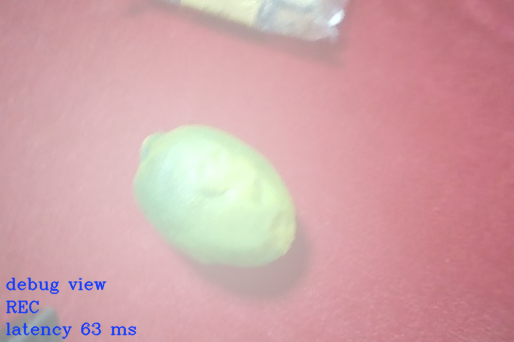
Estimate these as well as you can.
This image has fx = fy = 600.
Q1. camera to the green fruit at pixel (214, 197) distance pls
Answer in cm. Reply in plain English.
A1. 27.8 cm from the camera.

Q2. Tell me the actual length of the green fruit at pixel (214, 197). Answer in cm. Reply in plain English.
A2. Roughly 8.9 cm.

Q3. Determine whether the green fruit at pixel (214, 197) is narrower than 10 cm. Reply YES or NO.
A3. YES

